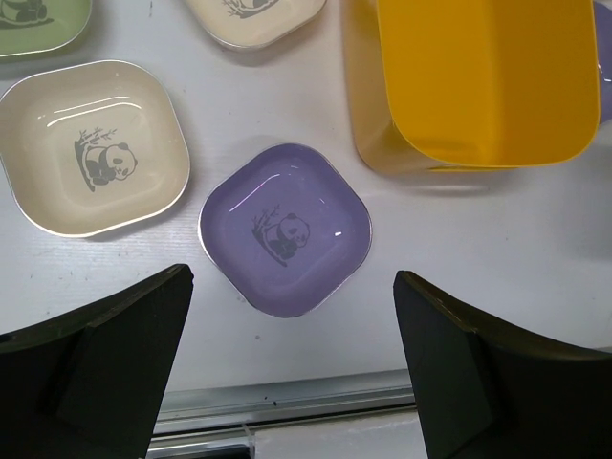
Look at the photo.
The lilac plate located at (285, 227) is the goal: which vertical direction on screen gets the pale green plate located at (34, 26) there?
Down

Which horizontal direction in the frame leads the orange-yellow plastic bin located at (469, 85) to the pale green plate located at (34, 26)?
Left

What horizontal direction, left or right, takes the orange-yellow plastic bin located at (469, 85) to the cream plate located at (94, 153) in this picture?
Left

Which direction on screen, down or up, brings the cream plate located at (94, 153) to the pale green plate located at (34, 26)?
Up

